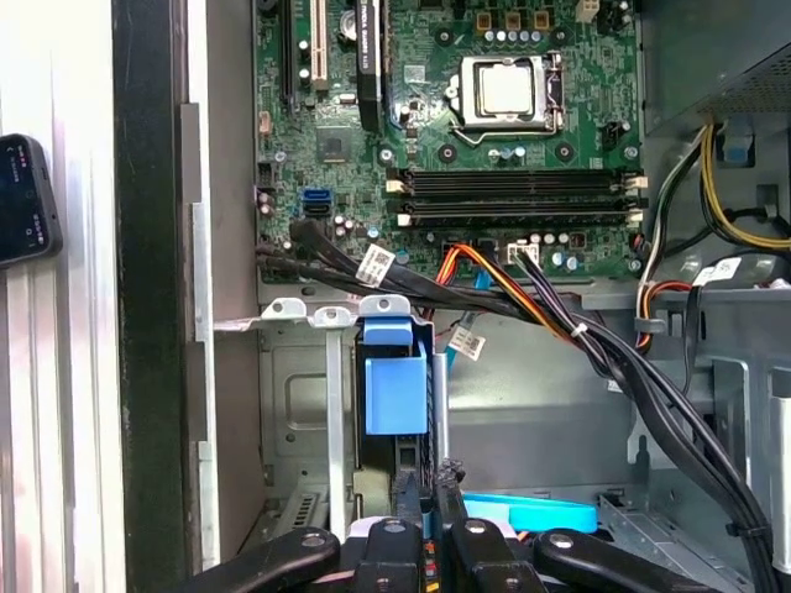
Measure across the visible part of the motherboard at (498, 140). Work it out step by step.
Physical size ~ 24.3 cm
Opposite edges: (258, 140), (639, 140)
Size in pixels = 639 - 258 = 381 px
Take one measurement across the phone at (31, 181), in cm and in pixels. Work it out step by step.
Physical size ~ 7.6 cm
Opposite edges: (31, 138), (31, 258)
Size in pixels = 258 - 138 = 120 px
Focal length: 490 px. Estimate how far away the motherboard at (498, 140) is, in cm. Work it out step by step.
Depth = focal length * physical size / size in pixels = 490 * 24.3 / 381 = 31.3 cm
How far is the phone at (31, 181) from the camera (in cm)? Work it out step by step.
Depth = focal length * physical size / size in pixels = 490 * 7.6 / 120 = 31.0 cm
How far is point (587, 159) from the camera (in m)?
0.312
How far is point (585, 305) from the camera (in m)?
0.317
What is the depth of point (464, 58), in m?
0.307
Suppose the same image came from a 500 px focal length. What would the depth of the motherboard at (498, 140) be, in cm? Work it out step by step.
Depth = focal length * physical size / size in pixels = 500 * 24.3 / 381 = 31.9 cm
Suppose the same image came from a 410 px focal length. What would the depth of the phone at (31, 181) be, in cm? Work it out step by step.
Depth = focal length * physical size / size in pixels = 410 * 7.6 / 120 = 26.0 cm
